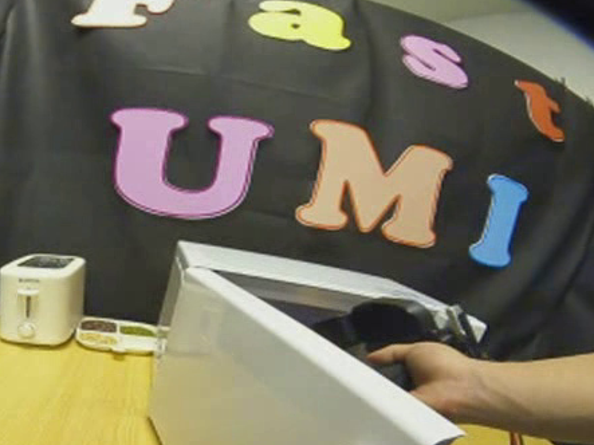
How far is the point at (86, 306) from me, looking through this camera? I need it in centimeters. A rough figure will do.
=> I'd say 77 cm.
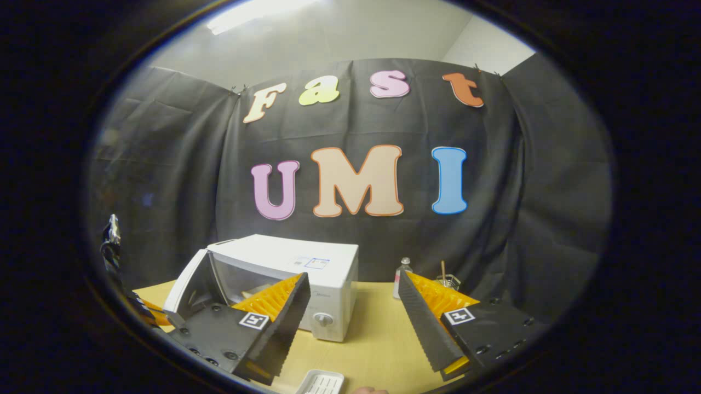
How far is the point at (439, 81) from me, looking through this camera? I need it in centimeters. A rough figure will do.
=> I'd say 60 cm.
